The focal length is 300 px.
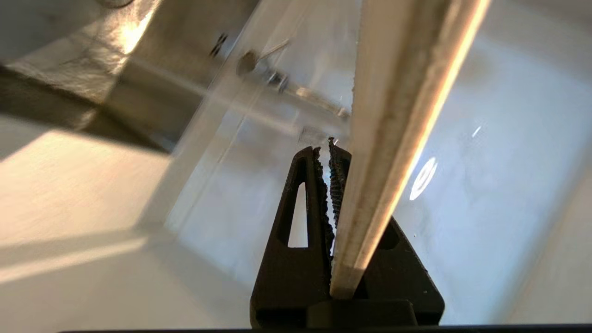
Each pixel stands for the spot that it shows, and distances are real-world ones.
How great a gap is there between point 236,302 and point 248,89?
484mm

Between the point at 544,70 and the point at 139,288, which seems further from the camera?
the point at 544,70

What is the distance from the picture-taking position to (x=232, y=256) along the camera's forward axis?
0.724 metres

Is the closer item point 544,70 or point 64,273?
point 64,273

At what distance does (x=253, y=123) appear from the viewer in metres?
0.741

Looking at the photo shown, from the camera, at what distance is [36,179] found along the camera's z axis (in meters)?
0.372

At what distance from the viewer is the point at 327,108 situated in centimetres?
69.3

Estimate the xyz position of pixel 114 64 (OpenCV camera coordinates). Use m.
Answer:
(-0.393, -0.221, 0.637)

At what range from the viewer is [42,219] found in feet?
1.349

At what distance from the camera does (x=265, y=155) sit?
0.735m

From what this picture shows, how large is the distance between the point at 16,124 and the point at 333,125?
0.567m

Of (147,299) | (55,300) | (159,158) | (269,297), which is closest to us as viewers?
(269,297)

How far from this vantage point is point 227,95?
2.302 ft

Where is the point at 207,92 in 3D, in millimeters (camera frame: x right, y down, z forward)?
(-197, -163, 651)

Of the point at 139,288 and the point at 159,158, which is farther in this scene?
the point at 159,158

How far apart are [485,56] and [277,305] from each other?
828 millimetres

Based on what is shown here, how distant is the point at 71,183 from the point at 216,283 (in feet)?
1.117

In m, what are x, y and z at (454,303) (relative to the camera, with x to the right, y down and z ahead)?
(0.333, 0.290, 0.630)

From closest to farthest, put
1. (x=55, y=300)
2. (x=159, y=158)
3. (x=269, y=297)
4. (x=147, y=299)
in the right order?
(x=269, y=297) → (x=55, y=300) → (x=147, y=299) → (x=159, y=158)

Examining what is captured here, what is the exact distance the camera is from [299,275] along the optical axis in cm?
8.2

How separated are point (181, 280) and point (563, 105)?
0.883 metres

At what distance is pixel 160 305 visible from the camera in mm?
470

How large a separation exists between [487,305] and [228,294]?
544 mm
